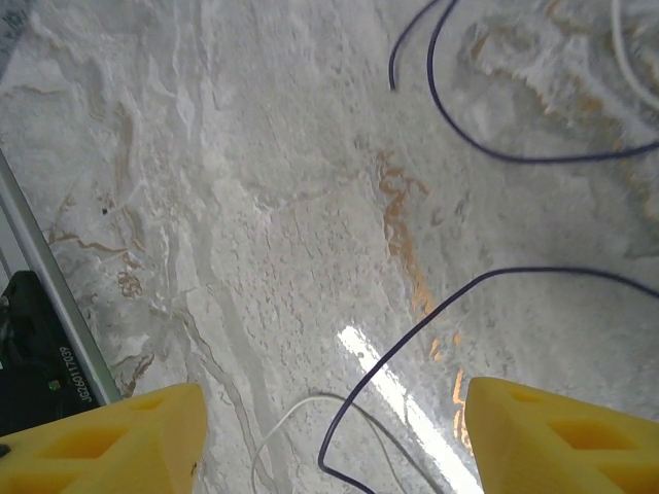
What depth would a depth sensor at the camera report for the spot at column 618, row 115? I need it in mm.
130
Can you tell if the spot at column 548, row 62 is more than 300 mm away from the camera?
No.
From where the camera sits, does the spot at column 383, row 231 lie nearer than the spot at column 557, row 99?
No.
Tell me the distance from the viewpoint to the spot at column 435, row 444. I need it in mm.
157
